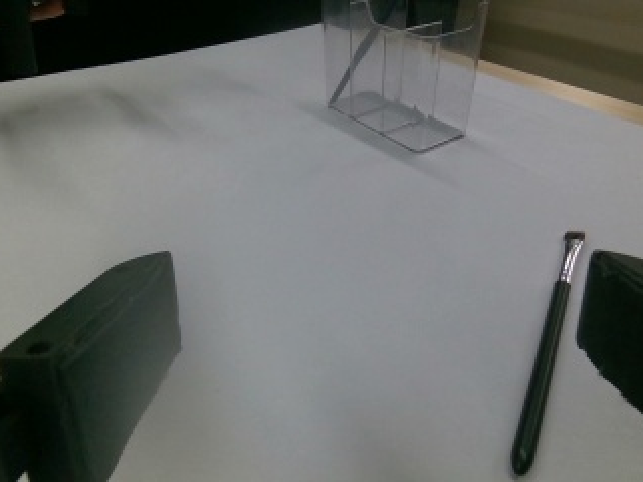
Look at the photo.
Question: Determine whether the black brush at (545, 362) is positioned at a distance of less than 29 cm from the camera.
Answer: Yes

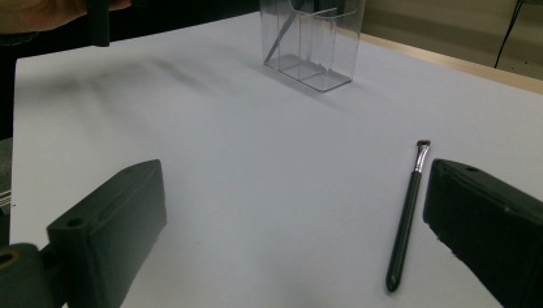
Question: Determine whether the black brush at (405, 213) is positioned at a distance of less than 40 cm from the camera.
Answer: Yes

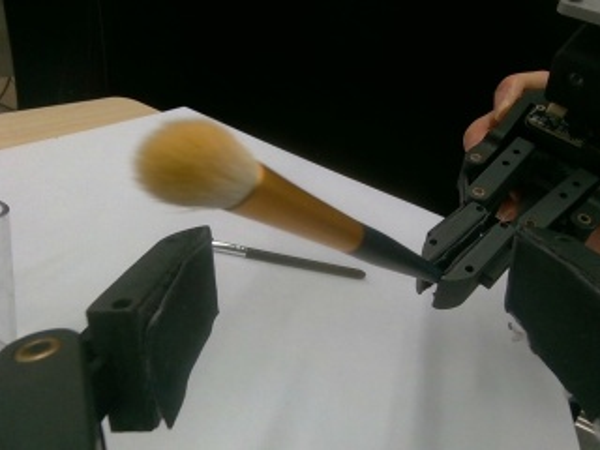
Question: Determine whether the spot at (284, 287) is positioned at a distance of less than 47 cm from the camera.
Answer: Yes

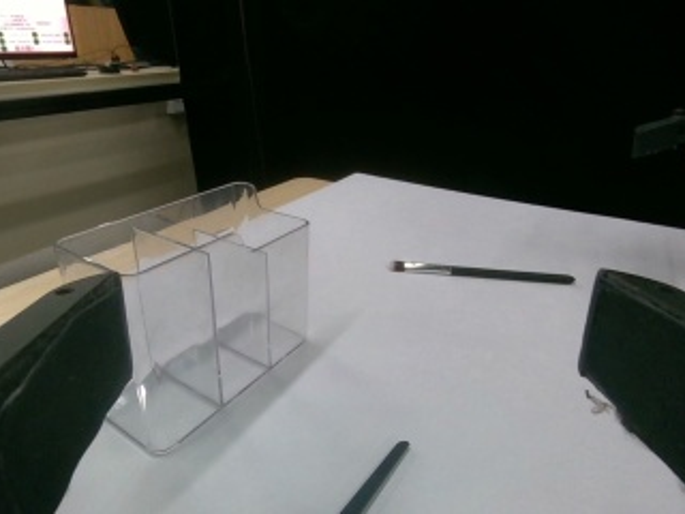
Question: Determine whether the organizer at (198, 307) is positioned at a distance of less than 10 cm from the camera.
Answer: No

